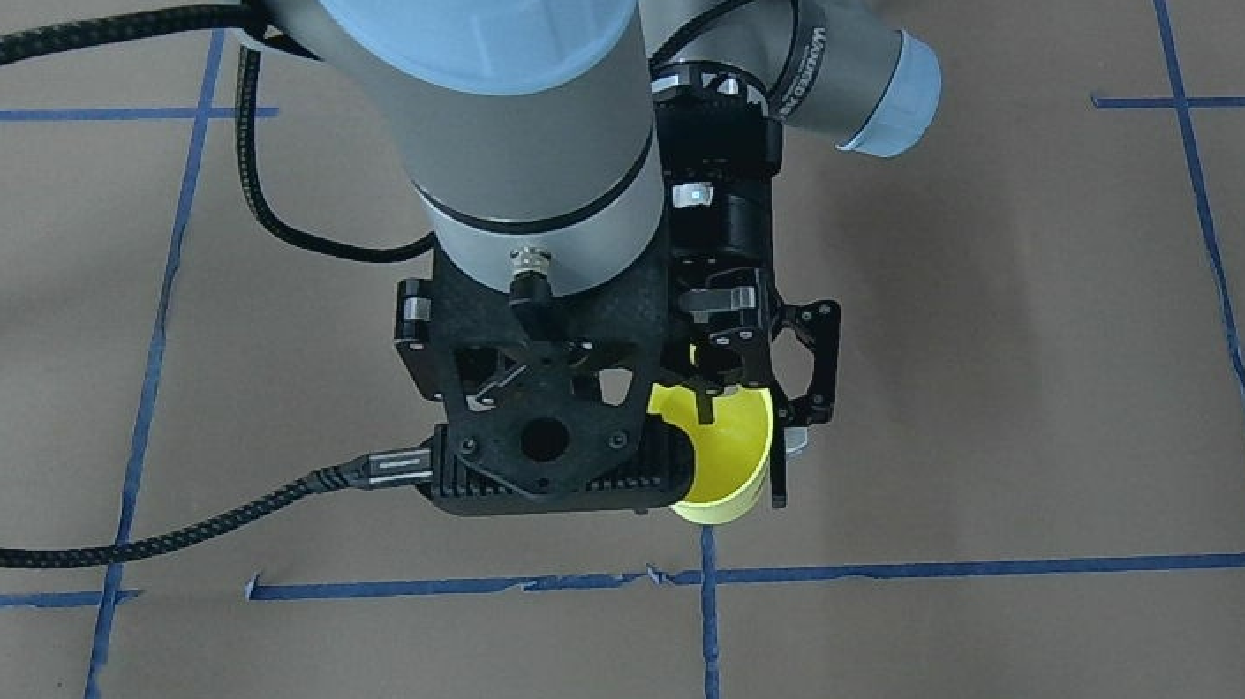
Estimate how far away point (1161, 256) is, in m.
0.96
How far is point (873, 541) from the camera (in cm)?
85.0
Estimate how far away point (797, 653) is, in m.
0.81
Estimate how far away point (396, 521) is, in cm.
84.2
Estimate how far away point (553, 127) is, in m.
0.31
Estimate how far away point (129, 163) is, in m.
0.95
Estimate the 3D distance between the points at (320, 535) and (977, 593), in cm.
45.3
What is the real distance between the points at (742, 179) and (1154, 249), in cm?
46.1
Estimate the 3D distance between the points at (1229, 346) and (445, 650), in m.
0.61
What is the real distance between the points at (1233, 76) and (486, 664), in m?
0.77
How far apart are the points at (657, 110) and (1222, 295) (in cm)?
51.8
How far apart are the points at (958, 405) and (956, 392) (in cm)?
1.2
